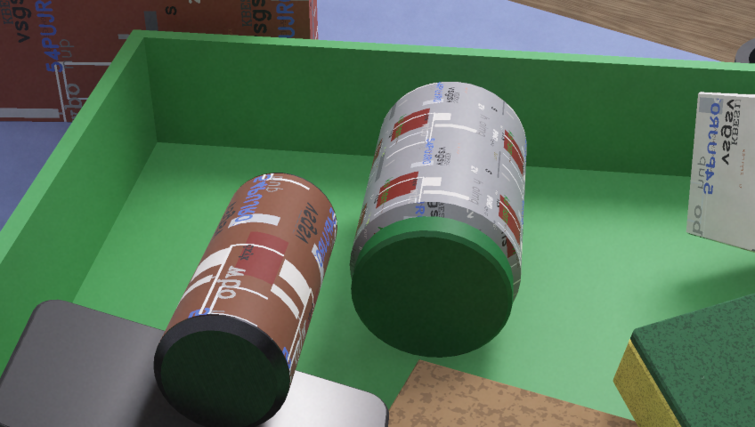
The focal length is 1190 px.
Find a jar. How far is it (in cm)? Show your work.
Pixel: (442, 221)
Opposite edges: (360, 215), (523, 223)
Apparent size = √((523 - 360)² + (223 - 215)²) = 163 px
Physical size ≈ 7.8 cm
Depth = focal length · physical size / apparent size = 1190 · 7.8 / 163 = 56.9 cm
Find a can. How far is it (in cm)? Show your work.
Pixel: (248, 305)
Opposite edges: (190, 280), (310, 320)
Apparent size = √((310 - 190)² + (320 - 280)²) = 126 px
Physical size ≈ 5.1 cm
Depth = focal length · physical size / apparent size = 1190 · 5.1 / 126 = 48.2 cm
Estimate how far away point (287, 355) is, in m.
0.452
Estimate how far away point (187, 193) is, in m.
0.693
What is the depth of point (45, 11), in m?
0.721
